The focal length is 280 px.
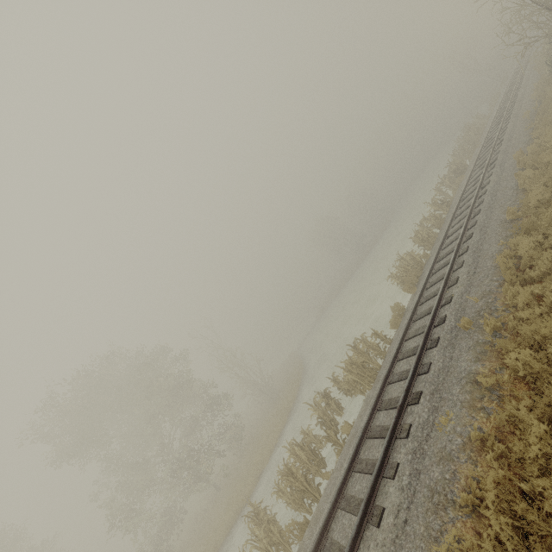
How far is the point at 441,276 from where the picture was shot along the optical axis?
11664 millimetres

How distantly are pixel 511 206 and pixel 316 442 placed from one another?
13.1 m

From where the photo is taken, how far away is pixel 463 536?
4617mm

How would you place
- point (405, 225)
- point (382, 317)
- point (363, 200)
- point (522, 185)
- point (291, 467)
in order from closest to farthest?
point (291, 467), point (522, 185), point (382, 317), point (405, 225), point (363, 200)

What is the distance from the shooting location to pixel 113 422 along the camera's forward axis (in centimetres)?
2580

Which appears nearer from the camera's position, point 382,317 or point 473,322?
point 473,322

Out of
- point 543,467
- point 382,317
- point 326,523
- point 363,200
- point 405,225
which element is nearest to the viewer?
point 543,467

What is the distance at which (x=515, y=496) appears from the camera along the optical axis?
15.3ft

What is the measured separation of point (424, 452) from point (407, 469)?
1.81ft

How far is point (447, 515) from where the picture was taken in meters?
4.96

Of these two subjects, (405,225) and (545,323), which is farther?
(405,225)

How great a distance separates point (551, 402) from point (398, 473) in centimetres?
346

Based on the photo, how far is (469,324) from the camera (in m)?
7.91

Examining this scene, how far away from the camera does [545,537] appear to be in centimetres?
401

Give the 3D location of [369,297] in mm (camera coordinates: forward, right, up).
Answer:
(26625, 9028, -2122)

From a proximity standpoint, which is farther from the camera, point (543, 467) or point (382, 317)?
point (382, 317)

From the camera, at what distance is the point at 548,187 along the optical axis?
376 inches

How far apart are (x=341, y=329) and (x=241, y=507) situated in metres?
16.9
